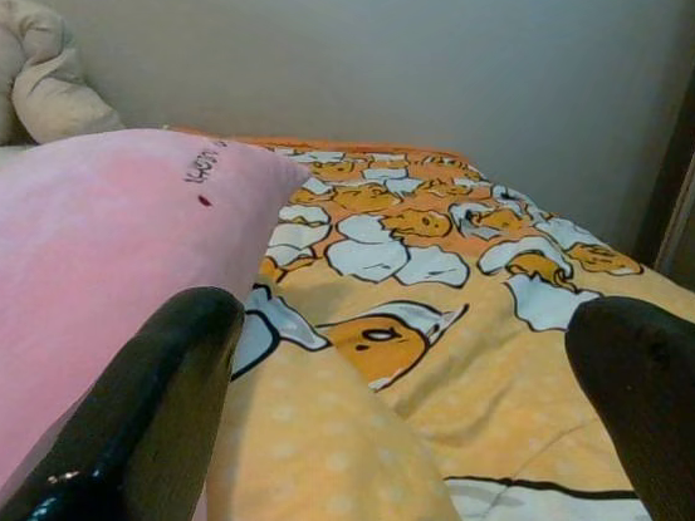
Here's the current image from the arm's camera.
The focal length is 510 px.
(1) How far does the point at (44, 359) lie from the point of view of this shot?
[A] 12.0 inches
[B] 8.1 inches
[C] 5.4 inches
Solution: B
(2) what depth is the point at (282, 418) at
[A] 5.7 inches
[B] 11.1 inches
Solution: B
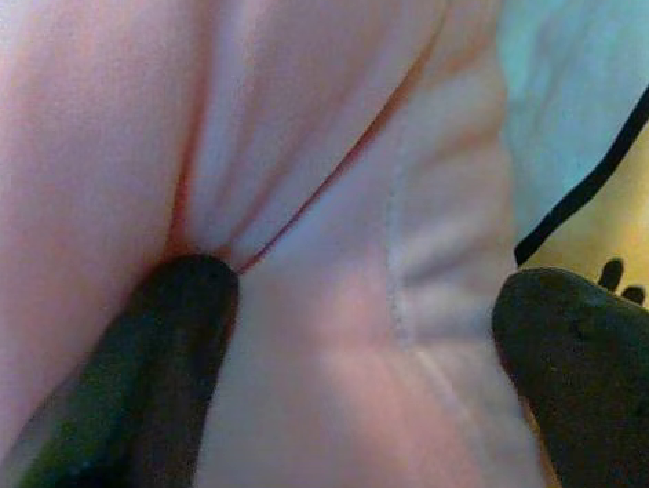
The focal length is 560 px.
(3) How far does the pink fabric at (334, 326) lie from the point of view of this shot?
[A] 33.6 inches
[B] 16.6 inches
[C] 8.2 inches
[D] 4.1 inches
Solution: D
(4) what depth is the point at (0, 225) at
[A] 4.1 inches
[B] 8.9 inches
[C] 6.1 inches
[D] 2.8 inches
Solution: D
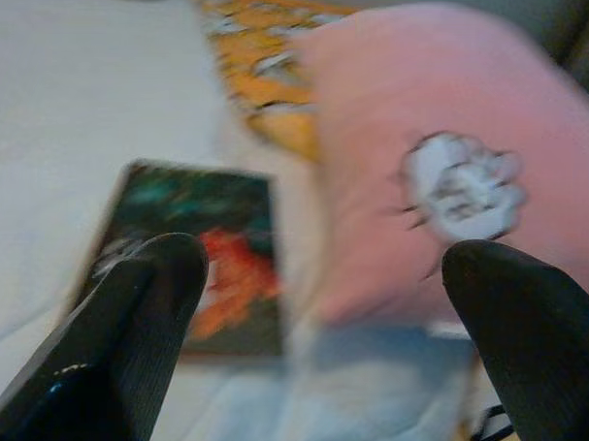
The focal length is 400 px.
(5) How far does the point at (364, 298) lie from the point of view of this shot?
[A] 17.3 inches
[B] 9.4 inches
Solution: B
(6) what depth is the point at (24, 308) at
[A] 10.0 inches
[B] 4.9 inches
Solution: A
